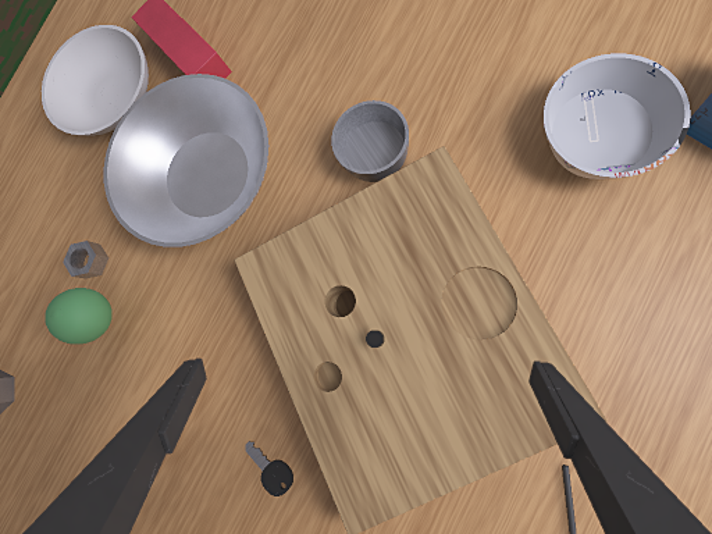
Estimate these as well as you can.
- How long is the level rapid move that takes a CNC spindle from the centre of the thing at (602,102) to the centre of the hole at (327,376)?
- 23.0 centimeters
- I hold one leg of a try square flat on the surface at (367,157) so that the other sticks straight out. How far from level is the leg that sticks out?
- 90 deg
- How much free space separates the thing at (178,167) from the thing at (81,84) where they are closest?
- 1.3 centimeters
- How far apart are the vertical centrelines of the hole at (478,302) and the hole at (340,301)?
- 8.3 centimeters
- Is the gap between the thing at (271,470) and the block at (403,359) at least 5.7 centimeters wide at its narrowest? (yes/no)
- no
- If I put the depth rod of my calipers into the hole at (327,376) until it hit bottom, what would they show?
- 1.0 centimeters
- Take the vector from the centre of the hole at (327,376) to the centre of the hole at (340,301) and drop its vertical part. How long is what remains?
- 4.6 centimeters
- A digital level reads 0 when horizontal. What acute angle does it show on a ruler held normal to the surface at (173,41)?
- 90 deg
